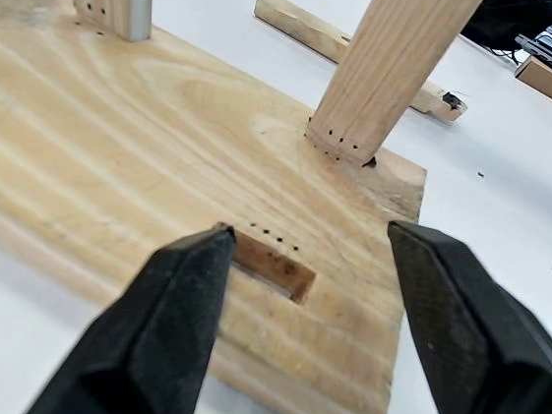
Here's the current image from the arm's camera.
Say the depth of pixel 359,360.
8.6 cm
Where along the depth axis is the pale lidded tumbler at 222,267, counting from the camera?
The camera can't see the pale lidded tumbler from here.
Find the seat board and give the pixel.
160,97
